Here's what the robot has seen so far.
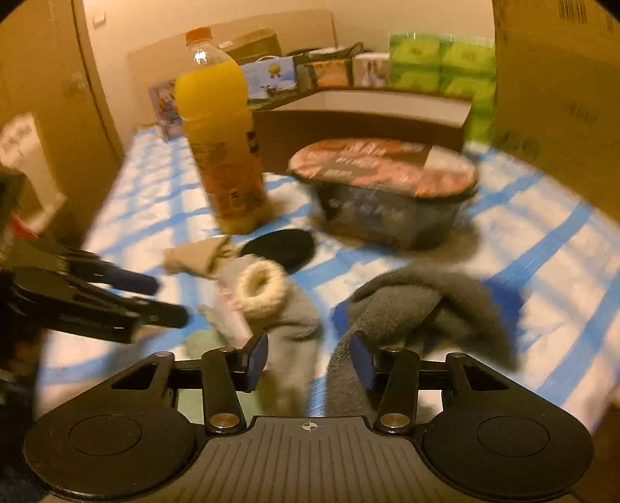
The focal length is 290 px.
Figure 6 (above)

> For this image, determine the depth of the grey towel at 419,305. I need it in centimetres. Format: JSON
{"estimate_cm": 17.9}
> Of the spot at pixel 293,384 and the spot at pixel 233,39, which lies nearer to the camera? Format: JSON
{"estimate": "spot at pixel 293,384"}
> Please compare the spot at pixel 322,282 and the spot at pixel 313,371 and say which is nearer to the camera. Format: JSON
{"estimate": "spot at pixel 313,371"}
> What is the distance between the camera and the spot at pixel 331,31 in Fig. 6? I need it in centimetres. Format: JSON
{"estimate_cm": 146.8}
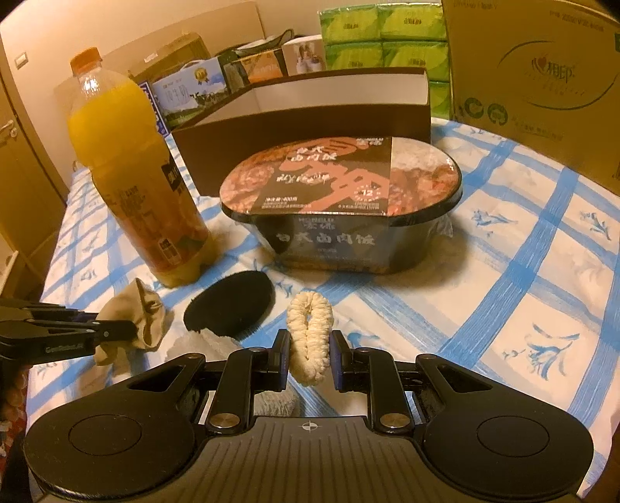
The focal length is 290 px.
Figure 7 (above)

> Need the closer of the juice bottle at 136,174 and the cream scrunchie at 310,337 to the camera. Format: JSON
{"estimate": "cream scrunchie"}
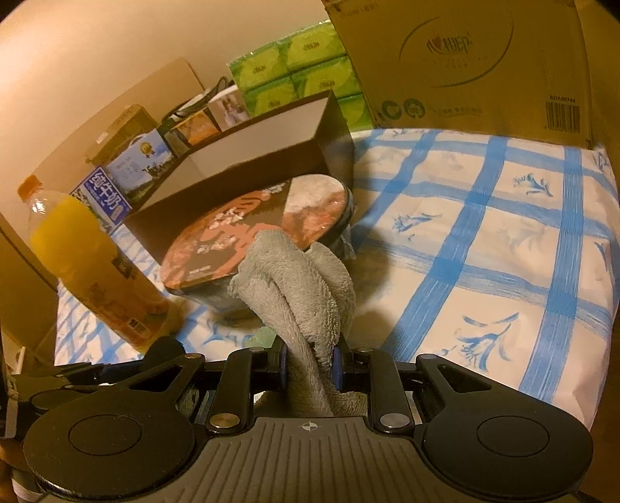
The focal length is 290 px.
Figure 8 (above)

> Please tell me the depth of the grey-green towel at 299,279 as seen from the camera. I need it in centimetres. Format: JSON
{"estimate_cm": 12.4}
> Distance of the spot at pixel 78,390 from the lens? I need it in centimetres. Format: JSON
{"estimate_cm": 14.4}
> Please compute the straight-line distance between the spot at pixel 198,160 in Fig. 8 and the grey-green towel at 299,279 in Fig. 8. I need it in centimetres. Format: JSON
{"estimate_cm": 55.1}
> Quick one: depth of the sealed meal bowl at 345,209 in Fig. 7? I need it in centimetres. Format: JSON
{"estimate_cm": 19.0}
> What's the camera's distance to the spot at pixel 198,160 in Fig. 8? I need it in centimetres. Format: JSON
{"estimate_cm": 56.5}
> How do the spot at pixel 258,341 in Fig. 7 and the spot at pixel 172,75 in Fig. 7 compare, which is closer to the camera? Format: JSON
{"estimate": "spot at pixel 258,341 in Fig. 7"}
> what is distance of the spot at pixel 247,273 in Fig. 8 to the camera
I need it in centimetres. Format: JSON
{"estimate_cm": 13.9}
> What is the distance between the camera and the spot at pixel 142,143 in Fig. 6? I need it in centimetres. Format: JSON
{"estimate_cm": 98.9}
